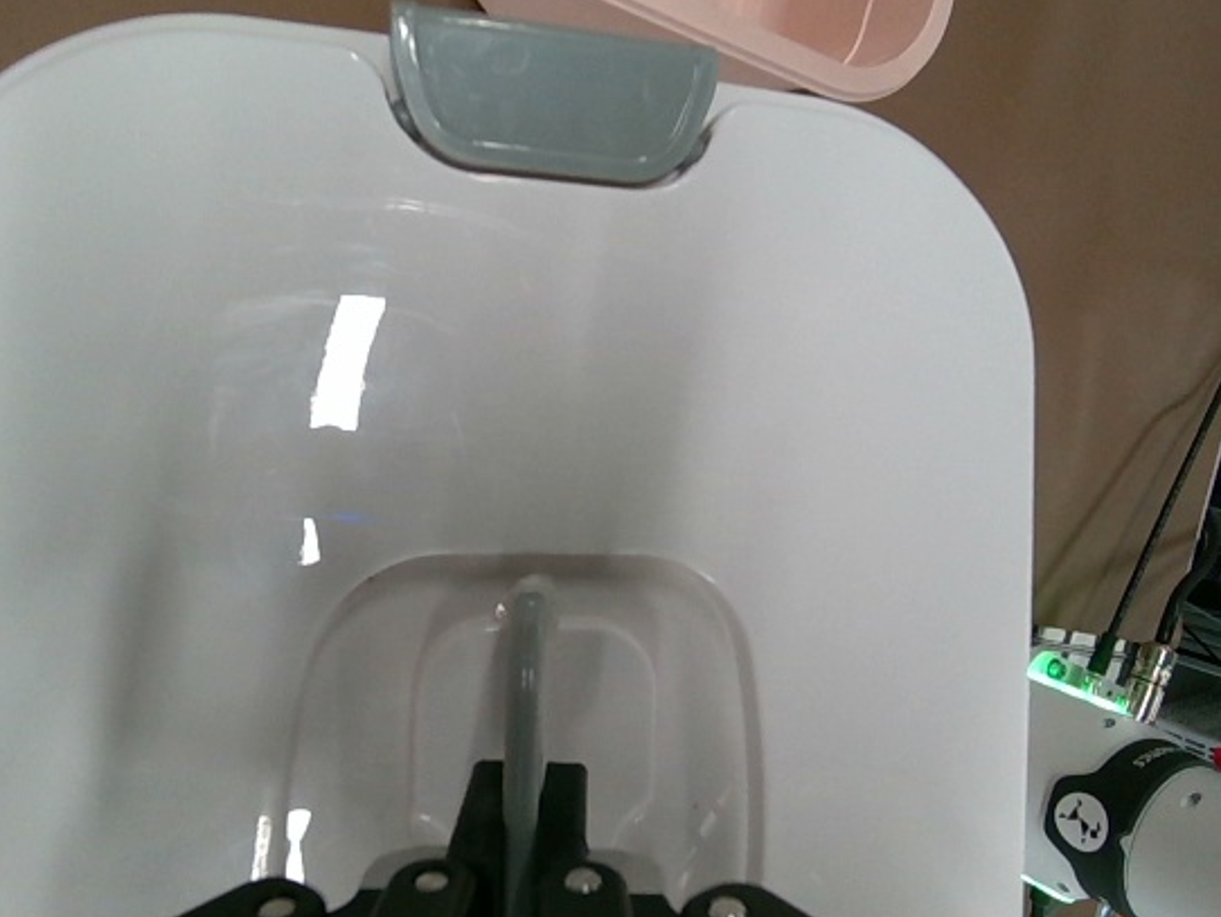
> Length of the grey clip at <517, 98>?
Roughly 5.7 centimeters.
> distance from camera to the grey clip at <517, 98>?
The camera is 15.9 centimeters from the grey clip at <517, 98>.
